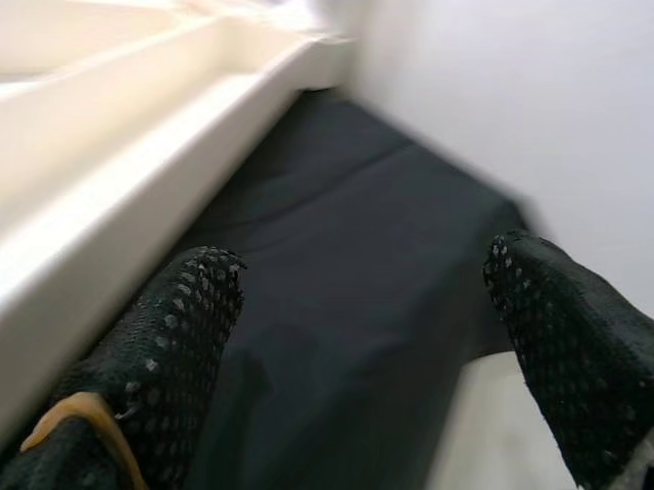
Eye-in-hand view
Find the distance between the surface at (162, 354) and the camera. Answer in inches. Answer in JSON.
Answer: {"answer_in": 2.4}
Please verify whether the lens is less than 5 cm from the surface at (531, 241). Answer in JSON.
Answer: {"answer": false}
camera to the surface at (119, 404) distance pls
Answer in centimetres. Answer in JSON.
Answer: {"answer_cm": 5.5}
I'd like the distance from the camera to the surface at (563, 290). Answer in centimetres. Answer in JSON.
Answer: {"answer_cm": 7.0}
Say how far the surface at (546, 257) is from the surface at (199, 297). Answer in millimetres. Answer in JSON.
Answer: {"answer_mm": 66}
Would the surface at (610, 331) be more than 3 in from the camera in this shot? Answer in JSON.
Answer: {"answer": false}
